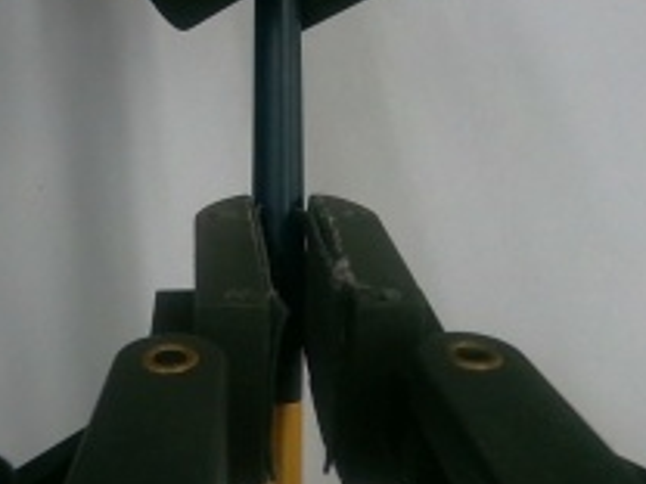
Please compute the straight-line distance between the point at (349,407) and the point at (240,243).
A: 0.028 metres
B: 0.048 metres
A
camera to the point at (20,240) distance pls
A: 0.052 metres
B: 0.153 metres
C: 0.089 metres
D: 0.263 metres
B
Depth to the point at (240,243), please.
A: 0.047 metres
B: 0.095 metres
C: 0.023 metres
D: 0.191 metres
B
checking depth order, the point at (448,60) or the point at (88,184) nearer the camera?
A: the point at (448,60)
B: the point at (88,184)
B
